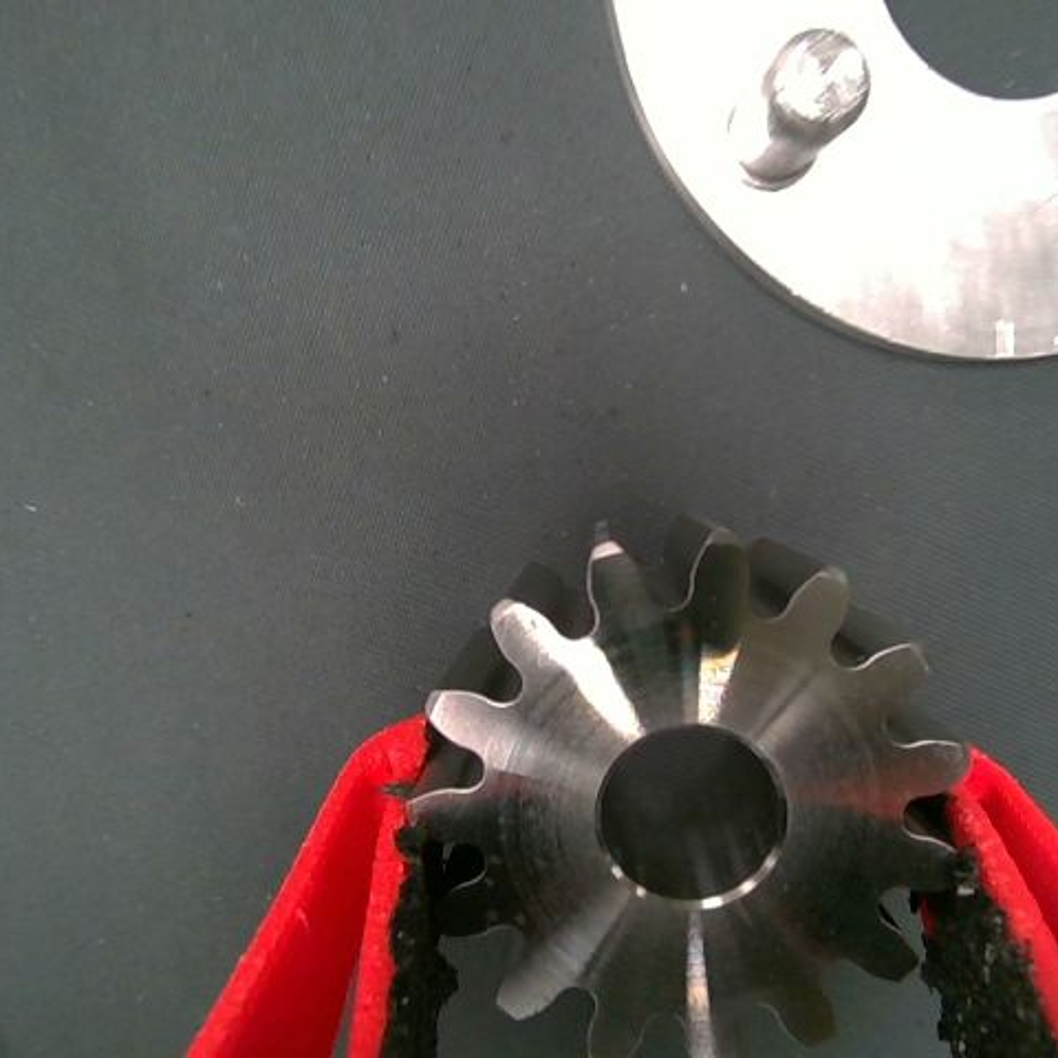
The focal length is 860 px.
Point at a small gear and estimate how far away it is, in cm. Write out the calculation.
Position in the image: (704, 765)
Opposite edges: (446, 911), (909, 695)
Apparent size = √((909 - 446)² + (911 - 695)²) = 511 px
Physical size ≈ 4.5 cm
Depth = focal length × physical size / apparent size = 860 × 4.5 / 511 = 7.6 cm
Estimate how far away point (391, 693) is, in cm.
15.7
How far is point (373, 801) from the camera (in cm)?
7.9
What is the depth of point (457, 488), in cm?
15.3
